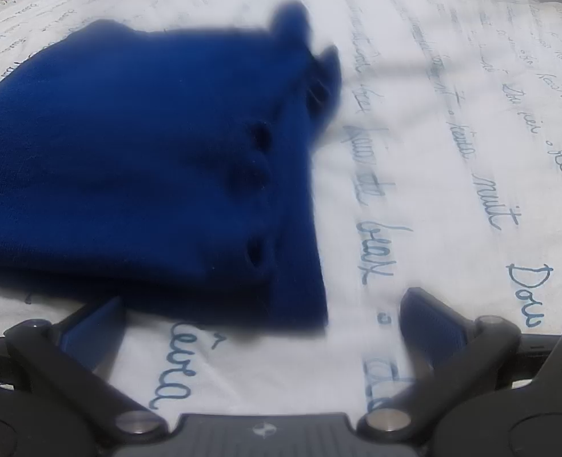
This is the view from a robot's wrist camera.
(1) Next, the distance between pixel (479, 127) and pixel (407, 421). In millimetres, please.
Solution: My estimate is 247 mm.
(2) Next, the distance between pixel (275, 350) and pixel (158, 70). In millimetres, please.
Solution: My estimate is 190 mm.
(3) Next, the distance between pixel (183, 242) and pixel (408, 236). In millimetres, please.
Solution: My estimate is 96 mm.
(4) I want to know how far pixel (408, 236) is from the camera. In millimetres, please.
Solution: It's 182 mm away.
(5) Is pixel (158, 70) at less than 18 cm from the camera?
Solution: no
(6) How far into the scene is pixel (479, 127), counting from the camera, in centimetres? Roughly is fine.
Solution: It's roughly 26 cm from the lens.
